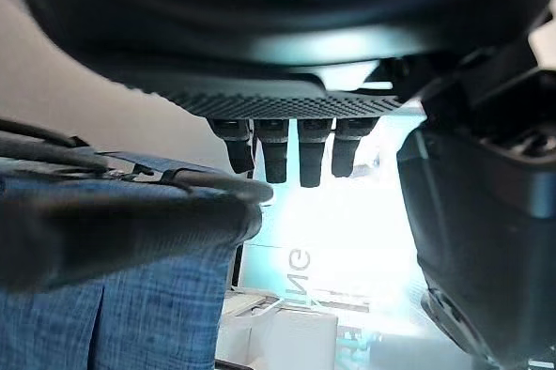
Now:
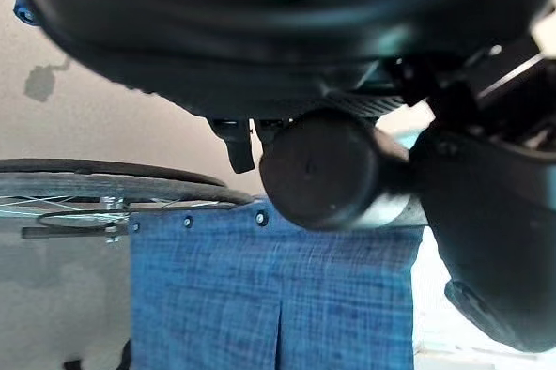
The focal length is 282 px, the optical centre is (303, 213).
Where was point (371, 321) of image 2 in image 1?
[184, 310]
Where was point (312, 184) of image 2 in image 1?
moved
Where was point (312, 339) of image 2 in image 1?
[129, 325]
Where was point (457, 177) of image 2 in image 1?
on the gripper
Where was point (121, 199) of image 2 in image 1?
out of view
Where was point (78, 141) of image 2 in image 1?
out of view
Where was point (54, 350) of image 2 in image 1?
out of view
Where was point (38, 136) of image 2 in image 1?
out of view
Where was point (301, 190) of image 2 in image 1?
moved
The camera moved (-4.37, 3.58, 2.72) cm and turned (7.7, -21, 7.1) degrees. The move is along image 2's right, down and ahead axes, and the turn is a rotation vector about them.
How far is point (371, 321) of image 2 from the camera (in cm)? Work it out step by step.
Same point in image 1: (184, 310)
Lens distortion: small
Corrected for the turn = (184, 310) rotated by (-7.7, 21, -7.1) degrees = (305, 353)
Shift in x = 305 - 371 = -66 px
Pixels from centre = 305 - 303 = 2 px
Depth = (focal length * move right - pixels from centre * move ahead) / shift = (282 * (-4.37) - 2 * 2.72) / (-66) = (-1232.34 - 5.44) / (-66) = -1237.78 / (-66) = 18.8 cm
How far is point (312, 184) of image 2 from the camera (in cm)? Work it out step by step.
Same point in image 1: it moved, so can't triangulate
Depth by eye ≈ 6.8 cm
